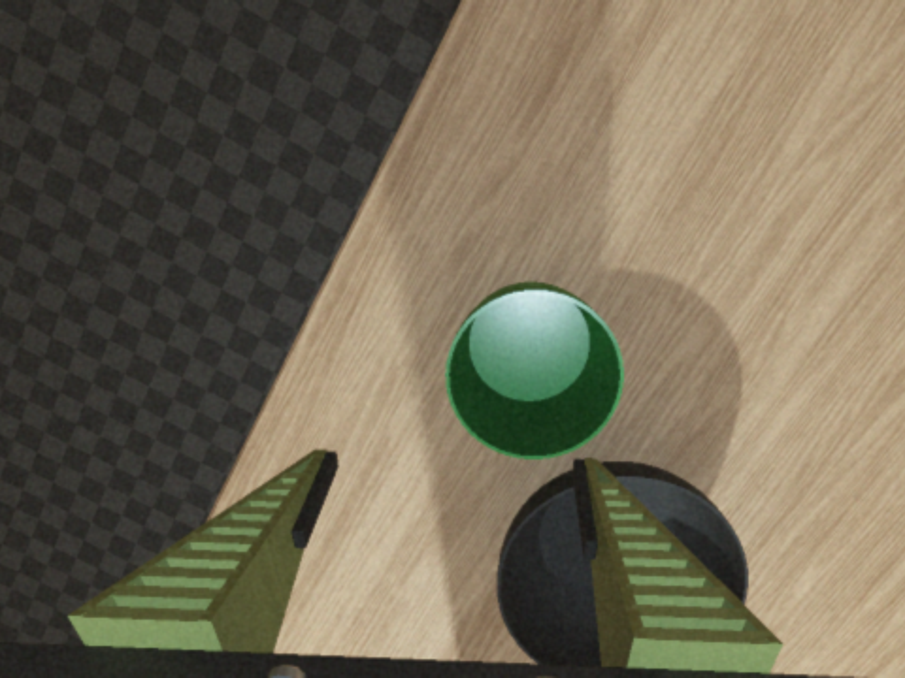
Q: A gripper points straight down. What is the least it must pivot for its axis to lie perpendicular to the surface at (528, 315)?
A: 0 deg
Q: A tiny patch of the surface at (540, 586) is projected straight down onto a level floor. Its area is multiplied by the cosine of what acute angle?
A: 42 deg
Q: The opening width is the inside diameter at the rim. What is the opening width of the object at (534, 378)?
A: 0.066 metres
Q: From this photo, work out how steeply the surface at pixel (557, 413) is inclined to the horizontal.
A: 83 deg
